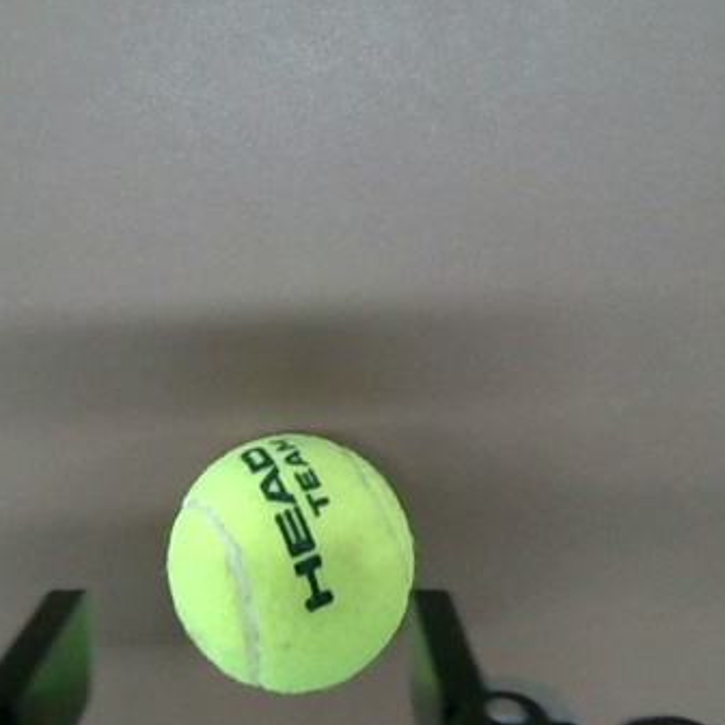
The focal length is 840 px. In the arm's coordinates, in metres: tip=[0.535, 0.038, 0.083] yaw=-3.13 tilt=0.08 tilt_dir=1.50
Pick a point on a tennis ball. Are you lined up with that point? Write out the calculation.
Tennis ball: pixel (290, 540)
Spot straight below the gripper: (257, 550)
Offset right in the image ≈ 0.008 m
Offset up in the image ≈ 0.002 m
Image right, in the arm's axes = (cos(yaw), sin(yaw)) = (cos(-3.13), sin(-3.13)) = (-1.000, -0.012)
Image up, in the arm's axes = (-sin(yaw), cos(yaw)) = (0.012, -1.000)
Move = offset right × image right + offset up × image up = 0.008 × (-1.000, -0.012) + 0.002 × (0.012, -1.000) = (-0.008, -0.002) m
Goal = tip + move = (0.535, 0.038) + (-0.008, -0.002) = (0.527, 0.036) m
Distance to move = √((-0.008)² + (-0.002)²) = 0.008 m
Lined up (within 0.02 m)? 0.008 < 0.02, so yes
